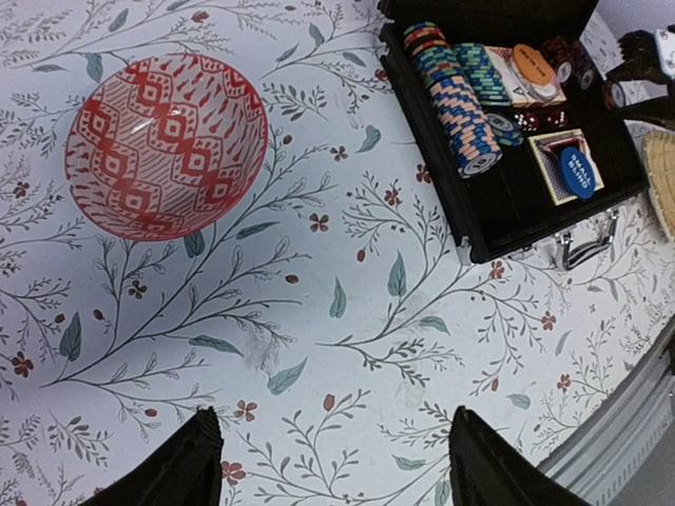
Need depth of the spot at 402,274 from the camera.
A: 8cm
B: 25cm
C: 14cm

B: 25cm

Is it the case that the spot at 80,276 lies farther from the camera than the spot at 481,116?
A: Yes
B: No

B: No

Depth of the spot at 601,474 minus depth of the red-patterned bowl located at 166,148?
A: 4cm
B: 2cm

A: 4cm

depth of the spot at 228,358
A: 9cm
B: 14cm
C: 21cm
D: 33cm

C: 21cm

How long would a straight line from the red-patterned bowl located at 166,148 to the spot at 481,116 be?
A: 5cm
B: 11cm
C: 45cm
D: 22cm

D: 22cm

For this image, determine the depth of the spot at 539,185.
A: 18cm
B: 27cm

B: 27cm

What is the distance between the camera and the spot at 516,25?
A: 110cm
B: 29cm
C: 216cm
D: 56cm

B: 29cm

The spot at 80,276 and the spot at 228,358: distance?
A: 6cm
B: 11cm

B: 11cm

